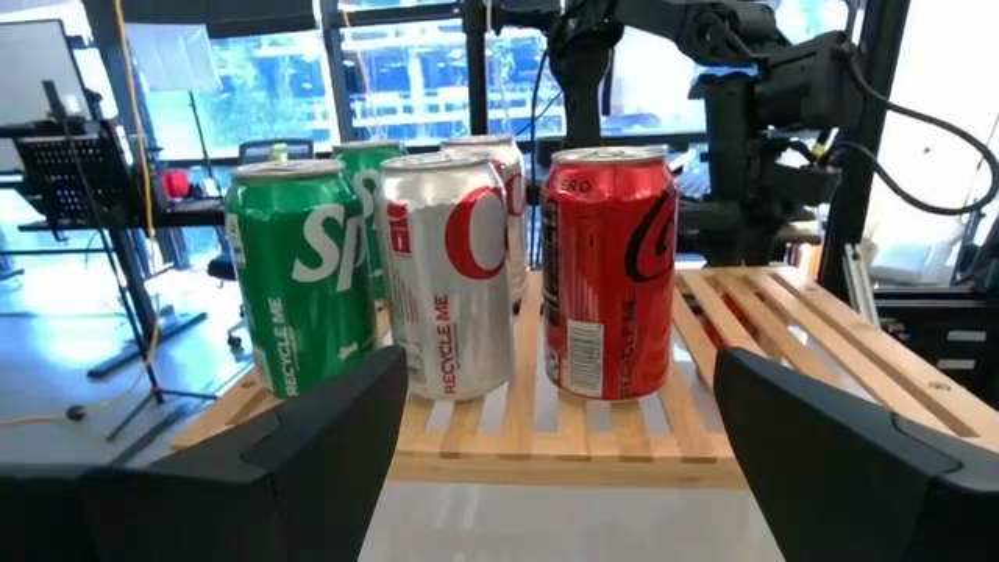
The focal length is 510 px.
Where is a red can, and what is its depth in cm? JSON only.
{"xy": [609, 195], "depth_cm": 21.6}
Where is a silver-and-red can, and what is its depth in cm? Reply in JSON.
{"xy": [439, 195], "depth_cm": 22.5}
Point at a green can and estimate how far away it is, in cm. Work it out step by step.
Location: (297, 231)
Edges: (241, 286), (365, 261)
Span in the image = sqrt((365 - 241)^2 + (286 - 261)^2) = 126 px
Actual span: about 6.0 cm
Depth = focal length * actual span / span in the image = 510 * 6.0 / 126 = 24.3 cm
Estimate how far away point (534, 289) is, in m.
0.419
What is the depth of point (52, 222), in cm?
221.2
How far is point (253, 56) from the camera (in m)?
3.297
